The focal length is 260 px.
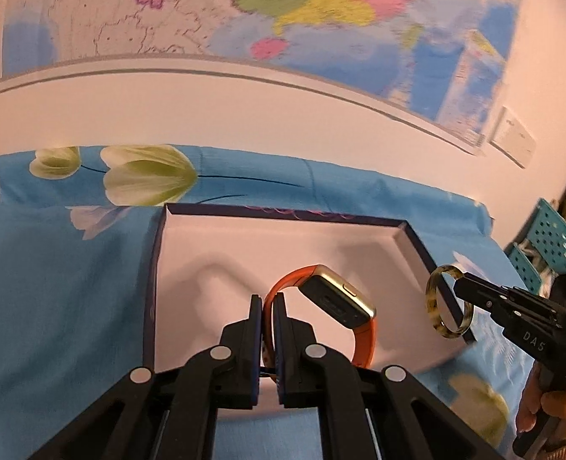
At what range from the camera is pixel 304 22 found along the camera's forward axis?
0.706 feet

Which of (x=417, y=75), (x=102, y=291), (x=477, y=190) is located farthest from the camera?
(x=477, y=190)

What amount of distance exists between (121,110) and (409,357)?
40.5cm

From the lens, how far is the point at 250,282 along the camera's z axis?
22.2 centimetres

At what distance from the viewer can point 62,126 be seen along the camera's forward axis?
0.710ft

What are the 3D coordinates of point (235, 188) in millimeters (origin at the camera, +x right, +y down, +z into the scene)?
(-58, -51, 314)

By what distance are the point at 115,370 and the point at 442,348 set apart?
0.993 ft

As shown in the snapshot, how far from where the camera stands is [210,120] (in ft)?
0.904

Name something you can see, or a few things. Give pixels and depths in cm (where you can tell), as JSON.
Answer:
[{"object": "box", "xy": [410, 242], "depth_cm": 31.1}, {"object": "cloth", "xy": [32, 301]}, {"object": "watch", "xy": [330, 305], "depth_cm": 12.8}]

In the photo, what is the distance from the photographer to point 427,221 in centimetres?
42.4

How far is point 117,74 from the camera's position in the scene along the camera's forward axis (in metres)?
0.204

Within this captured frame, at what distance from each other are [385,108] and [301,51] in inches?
5.53

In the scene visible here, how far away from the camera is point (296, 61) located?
0.247 metres

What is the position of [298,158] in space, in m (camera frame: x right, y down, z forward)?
(0.022, -0.094, 0.332)

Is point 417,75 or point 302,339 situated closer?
point 302,339

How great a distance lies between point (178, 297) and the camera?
7.51 inches

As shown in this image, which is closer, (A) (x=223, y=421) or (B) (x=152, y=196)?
(A) (x=223, y=421)

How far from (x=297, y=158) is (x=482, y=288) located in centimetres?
26.3
